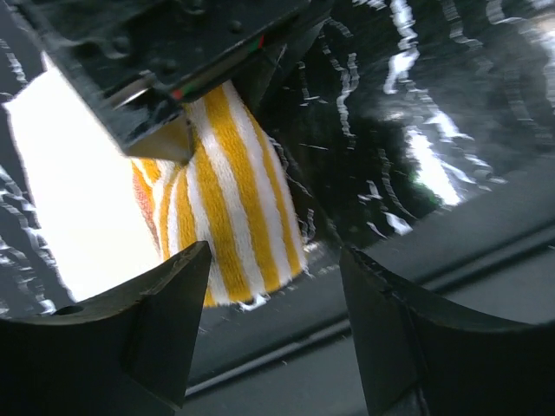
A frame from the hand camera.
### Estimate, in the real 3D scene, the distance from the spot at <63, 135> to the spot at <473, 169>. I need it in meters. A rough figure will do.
approx. 0.24 m

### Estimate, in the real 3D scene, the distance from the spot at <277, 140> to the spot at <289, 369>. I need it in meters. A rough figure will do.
approx. 0.15 m

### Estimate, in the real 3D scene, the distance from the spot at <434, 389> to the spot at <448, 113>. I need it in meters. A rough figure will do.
approx. 0.15 m

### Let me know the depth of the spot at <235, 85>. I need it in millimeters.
approx. 140 mm

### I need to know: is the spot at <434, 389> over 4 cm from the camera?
yes

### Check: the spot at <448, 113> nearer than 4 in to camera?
no

